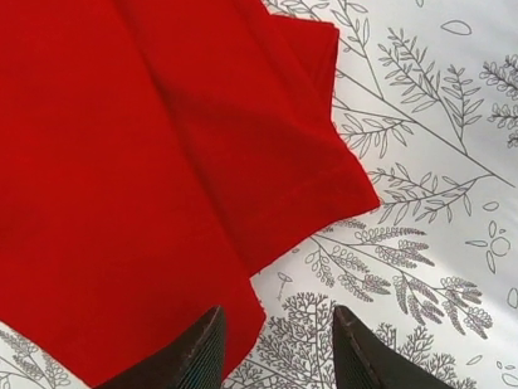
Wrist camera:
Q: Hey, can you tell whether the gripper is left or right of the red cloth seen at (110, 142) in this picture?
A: Right.
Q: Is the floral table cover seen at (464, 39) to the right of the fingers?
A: Yes.
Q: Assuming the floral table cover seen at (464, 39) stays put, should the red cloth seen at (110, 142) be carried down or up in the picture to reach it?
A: Up.
